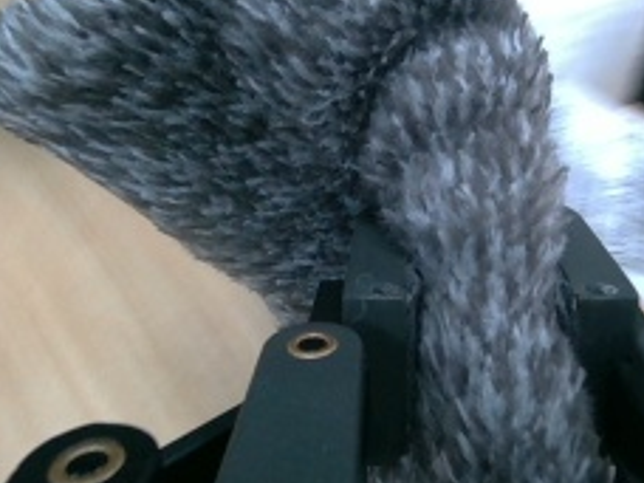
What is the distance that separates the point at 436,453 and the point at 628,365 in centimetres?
2.5

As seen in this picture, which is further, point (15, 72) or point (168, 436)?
point (168, 436)

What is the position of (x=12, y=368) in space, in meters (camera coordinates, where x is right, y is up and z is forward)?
(-0.113, -0.047, 0.250)

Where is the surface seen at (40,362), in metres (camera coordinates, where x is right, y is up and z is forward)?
(-0.103, -0.045, 0.248)

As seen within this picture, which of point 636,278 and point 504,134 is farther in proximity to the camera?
point 636,278

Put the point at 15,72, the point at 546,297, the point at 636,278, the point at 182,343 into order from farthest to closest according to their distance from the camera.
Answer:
the point at 182,343 → the point at 636,278 → the point at 15,72 → the point at 546,297

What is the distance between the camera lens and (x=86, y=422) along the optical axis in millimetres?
233

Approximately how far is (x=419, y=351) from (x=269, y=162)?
0.147 ft

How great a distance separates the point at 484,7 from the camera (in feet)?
0.275

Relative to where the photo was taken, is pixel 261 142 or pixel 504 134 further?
pixel 261 142

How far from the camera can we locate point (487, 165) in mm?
79

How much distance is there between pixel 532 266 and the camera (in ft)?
0.246

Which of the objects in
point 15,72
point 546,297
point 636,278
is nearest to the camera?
point 546,297

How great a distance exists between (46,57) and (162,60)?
0.017 meters

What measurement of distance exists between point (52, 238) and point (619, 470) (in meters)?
0.258

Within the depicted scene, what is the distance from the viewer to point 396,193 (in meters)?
0.087

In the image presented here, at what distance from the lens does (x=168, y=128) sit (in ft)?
0.347

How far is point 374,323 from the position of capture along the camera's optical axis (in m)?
0.076

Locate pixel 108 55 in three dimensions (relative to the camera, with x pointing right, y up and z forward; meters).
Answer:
(-0.032, 0.029, 0.099)

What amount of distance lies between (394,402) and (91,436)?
33 mm

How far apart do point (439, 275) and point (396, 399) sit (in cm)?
1.6

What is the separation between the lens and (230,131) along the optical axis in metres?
0.105

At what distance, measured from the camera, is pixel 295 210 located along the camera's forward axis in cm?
11.1
